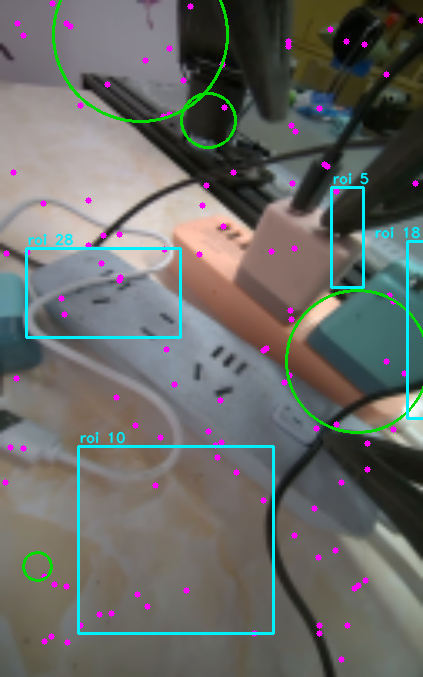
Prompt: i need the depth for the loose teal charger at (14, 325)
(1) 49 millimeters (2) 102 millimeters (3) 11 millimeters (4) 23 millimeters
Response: (2) 102 millimeters

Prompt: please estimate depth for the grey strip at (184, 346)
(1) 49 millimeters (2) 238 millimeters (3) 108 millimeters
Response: (3) 108 millimeters

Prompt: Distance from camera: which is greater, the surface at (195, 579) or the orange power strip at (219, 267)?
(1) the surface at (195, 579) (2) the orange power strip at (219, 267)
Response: (2) the orange power strip at (219, 267)

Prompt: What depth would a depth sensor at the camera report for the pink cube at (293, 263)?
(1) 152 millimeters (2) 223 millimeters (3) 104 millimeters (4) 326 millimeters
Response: (3) 104 millimeters

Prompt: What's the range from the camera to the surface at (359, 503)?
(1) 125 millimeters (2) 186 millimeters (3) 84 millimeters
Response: (3) 84 millimeters

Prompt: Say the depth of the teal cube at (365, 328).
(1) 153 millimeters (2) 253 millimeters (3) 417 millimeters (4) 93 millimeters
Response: (4) 93 millimeters

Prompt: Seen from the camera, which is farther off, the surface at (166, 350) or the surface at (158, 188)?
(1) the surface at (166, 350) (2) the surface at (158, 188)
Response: (2) the surface at (158, 188)

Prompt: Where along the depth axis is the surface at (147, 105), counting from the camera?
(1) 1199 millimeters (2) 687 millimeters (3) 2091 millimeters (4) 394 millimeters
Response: (4) 394 millimeters

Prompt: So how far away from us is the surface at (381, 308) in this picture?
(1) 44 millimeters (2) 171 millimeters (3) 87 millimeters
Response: (3) 87 millimeters

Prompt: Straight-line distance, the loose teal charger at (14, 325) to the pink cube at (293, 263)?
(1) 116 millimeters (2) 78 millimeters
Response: (1) 116 millimeters

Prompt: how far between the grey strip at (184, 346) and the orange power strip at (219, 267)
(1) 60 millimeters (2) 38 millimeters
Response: (1) 60 millimeters

